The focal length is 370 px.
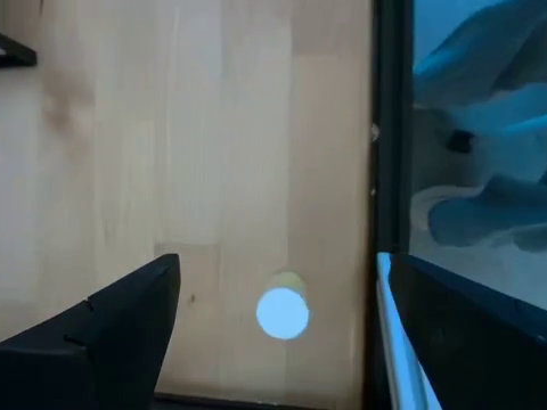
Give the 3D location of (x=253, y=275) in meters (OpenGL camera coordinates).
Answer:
(-0.014, -0.048, -0.250)

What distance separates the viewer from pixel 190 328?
25.4cm

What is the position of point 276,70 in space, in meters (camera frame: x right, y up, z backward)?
(0.002, 0.090, -0.247)

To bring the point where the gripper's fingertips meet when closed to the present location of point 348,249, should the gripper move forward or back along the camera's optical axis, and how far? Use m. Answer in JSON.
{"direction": "forward", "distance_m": 0.136}

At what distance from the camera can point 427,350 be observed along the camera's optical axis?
3.45 inches

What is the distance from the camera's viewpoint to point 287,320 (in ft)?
0.606

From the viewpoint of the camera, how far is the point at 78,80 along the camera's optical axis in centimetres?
25.8

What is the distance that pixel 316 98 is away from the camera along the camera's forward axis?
0.805ft

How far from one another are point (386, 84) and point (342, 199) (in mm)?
78

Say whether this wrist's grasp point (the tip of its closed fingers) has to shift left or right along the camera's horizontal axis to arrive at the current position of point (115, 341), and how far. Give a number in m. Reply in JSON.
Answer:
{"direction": "left", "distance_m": 0.031}

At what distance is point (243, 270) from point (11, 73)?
0.746 ft

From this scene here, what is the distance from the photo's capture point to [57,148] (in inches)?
10.25

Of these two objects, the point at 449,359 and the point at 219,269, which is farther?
the point at 219,269

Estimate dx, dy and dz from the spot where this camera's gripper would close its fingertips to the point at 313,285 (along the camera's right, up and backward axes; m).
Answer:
(0.024, -0.033, -0.137)

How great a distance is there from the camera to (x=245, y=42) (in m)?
0.248

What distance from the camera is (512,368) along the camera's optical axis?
6.4 centimetres

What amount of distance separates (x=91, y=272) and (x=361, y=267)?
191 millimetres

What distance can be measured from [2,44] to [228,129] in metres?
0.160

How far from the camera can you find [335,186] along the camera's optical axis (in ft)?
0.806

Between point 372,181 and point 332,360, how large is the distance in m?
0.121

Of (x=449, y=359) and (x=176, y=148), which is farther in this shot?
(x=176, y=148)

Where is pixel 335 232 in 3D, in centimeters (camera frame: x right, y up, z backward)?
(4.0, -1.8, -24.6)

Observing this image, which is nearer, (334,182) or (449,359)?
(449,359)

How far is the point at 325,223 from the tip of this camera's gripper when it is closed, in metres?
0.140

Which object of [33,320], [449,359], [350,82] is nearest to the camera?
[449,359]

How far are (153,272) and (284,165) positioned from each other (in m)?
0.171

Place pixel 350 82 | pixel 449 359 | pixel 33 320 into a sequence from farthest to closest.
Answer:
1. pixel 33 320
2. pixel 350 82
3. pixel 449 359
